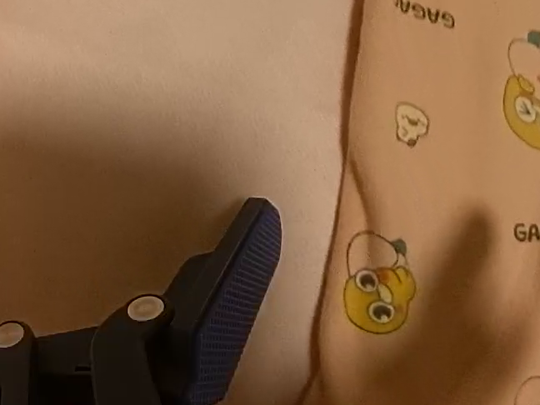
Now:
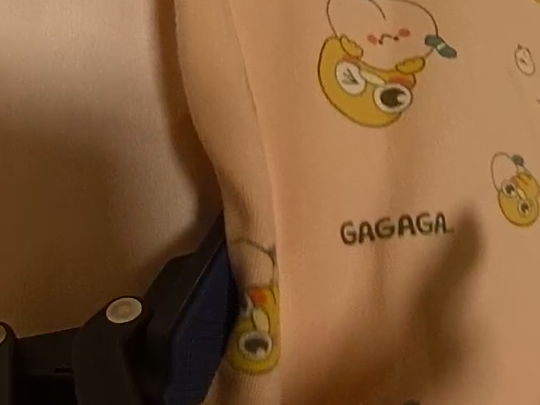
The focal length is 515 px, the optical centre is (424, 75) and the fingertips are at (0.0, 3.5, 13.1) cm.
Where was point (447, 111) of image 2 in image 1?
out of view
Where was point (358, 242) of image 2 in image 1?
[528, 239]
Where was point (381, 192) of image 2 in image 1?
out of view
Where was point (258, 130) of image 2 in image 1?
[453, 145]
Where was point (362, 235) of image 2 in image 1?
[530, 234]
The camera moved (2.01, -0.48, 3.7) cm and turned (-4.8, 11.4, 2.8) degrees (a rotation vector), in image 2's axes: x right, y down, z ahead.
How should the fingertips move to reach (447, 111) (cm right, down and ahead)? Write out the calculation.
Match in image 1: out of view, so can't triangulate
Depth ≈ 15.9 cm
Right of the camera = (x - centre x) × depth / focal length = (447 - 424) × 15.9 / 515 = 0.7 cm
Down from the camera = (y - centre y) × depth / focal length = (111 - 75) × 15.9 / 515 = 1.1 cm
Offset = (right, down, depth) - fingertips = (0.7, 1.1, 15.9) - (0.0, 3.5, 13.1) = (0.7, -2.4, 2.8) cm
Between the fingers? no
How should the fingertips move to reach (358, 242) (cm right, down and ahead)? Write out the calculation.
Match in image 1: (528, 239)
Lens distortion: too large to triangulate
Depth ≈ 12.4 cm
Right of the camera ≈ -1.7 cm
Down from the camera ≈ 4.2 cm
Offset = (right, down, depth) - fingertips = (-1.7, 4.2, 12.4) - (0.0, 3.5, 13.1) = (-1.7, 0.7, -0.7) cm
Between the fingers? yes
